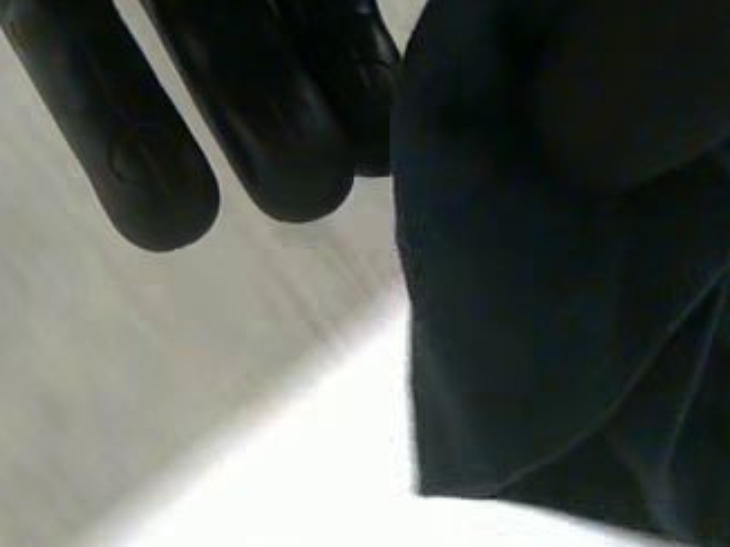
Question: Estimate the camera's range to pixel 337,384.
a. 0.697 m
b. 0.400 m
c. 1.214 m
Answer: a

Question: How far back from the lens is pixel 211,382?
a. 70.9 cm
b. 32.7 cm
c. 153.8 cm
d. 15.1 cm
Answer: a

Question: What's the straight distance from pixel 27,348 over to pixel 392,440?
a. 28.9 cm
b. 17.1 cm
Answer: a

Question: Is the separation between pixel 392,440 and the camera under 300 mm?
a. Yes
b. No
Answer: b

